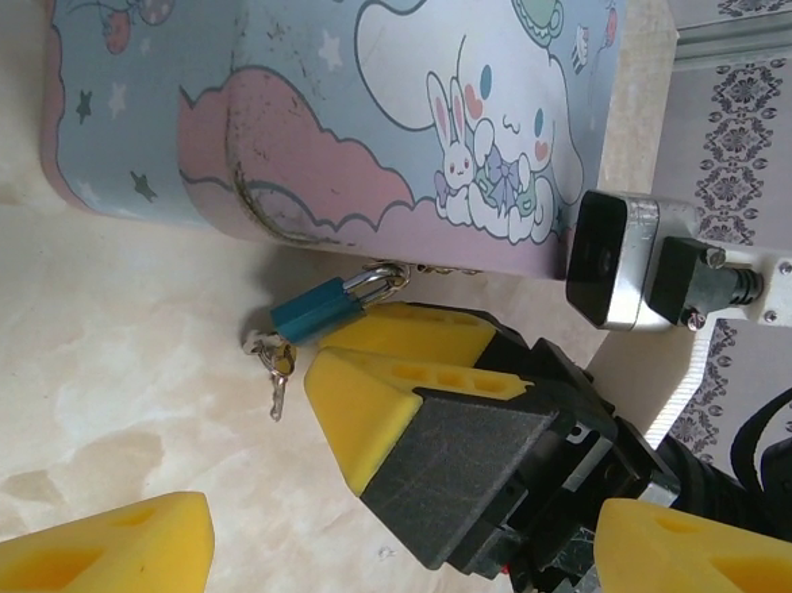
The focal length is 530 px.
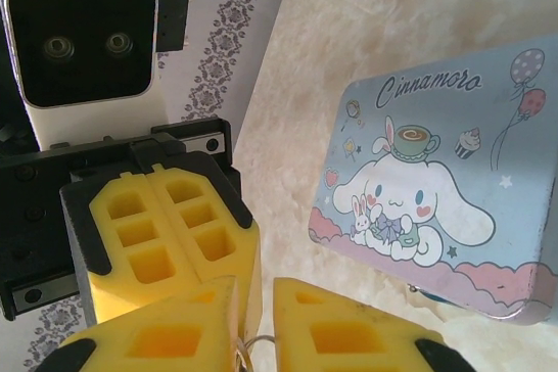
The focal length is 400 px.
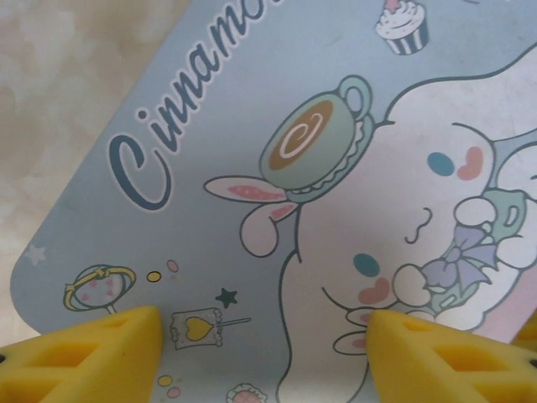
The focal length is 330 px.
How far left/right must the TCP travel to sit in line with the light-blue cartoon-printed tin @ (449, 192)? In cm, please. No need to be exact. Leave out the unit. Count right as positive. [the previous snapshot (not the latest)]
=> 10
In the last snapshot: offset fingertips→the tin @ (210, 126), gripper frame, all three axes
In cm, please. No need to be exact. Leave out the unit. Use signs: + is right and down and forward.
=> (-2, -5, 2)
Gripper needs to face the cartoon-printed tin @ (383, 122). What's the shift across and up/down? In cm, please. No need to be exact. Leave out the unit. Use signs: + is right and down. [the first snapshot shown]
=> (0, -6)
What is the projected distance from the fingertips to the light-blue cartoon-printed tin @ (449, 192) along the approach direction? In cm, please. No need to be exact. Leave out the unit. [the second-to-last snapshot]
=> 10
